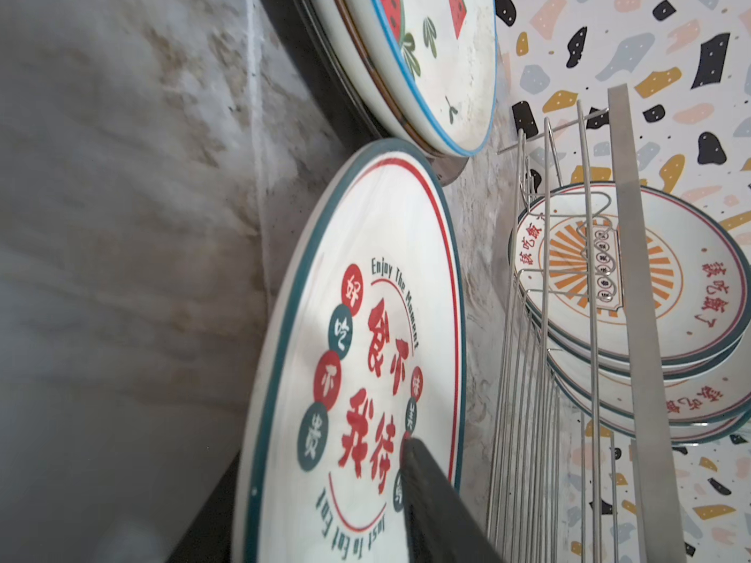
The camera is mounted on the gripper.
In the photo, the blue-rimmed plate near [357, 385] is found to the right of the gripper.
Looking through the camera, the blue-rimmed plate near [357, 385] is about 5.3 inches away.
